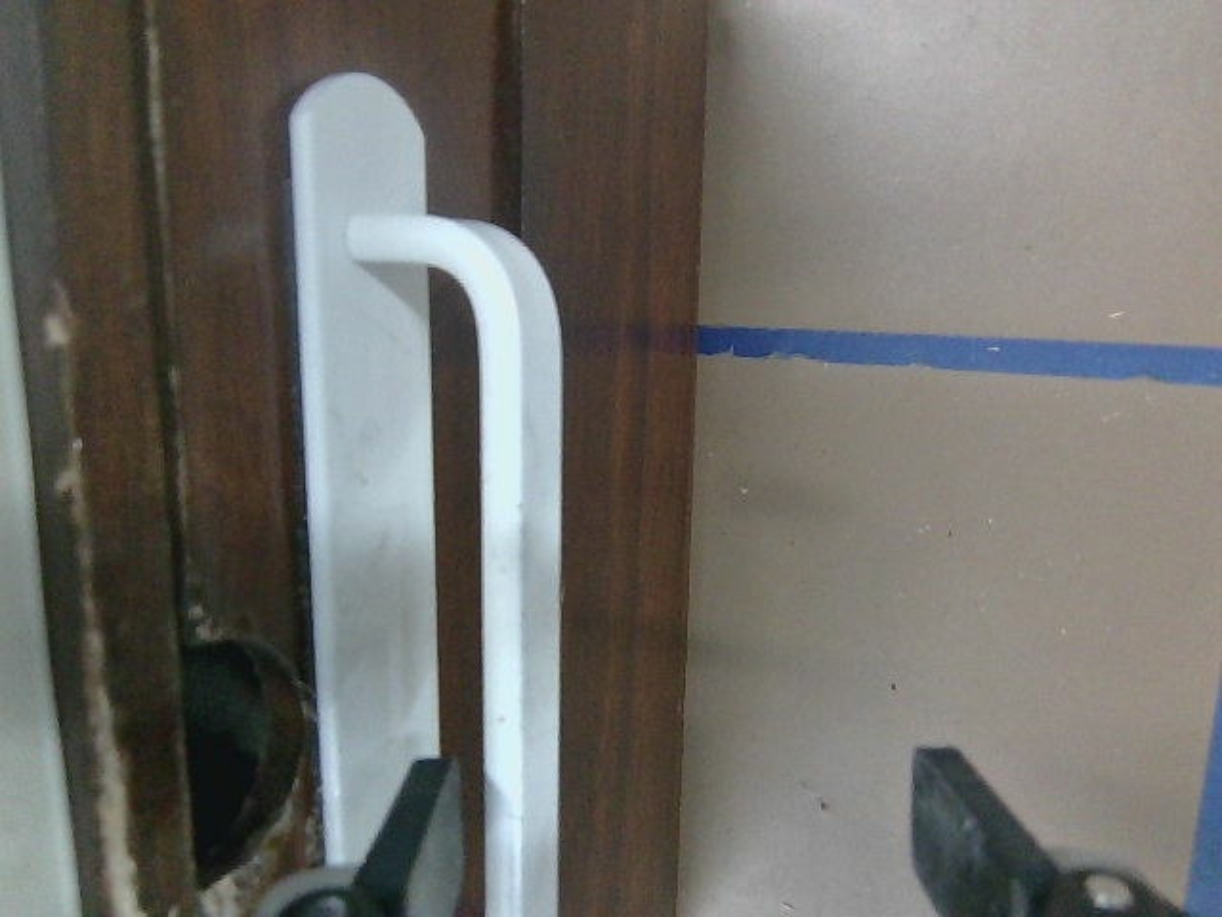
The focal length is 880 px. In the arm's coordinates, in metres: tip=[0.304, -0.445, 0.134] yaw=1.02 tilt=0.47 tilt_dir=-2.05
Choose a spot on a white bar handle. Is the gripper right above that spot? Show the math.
White bar handle: at (514, 574)
Going straight down, the gripper lands at: (846, 591)
Gap right in the picture ≈ -0.015 m
Gap up in the picture ≈ 0.045 m
Picture right, in the arm's axes = (cos(yaw), sin(yaw)) = (cos(1.02), sin(1.02)) = (0.523, 0.852)
Picture up, in the arm's axes = (-sin(yaw), cos(yaw)) = (-0.852, 0.523)
Move = gap right × picture right + gap up × picture up = -0.015 × (0.523, 0.852) + 0.045 × (-0.852, 0.523) = (-0.046, 0.011) m
Goal = tip + move = (0.304, -0.445) + (-0.046, 0.011) = (0.258, -0.434) m
Length of the move = √((-0.046)² + 0.011²) = 0.047 m
Lined up (within 0.02 m)? 0.047 ≥ 0.02, so no
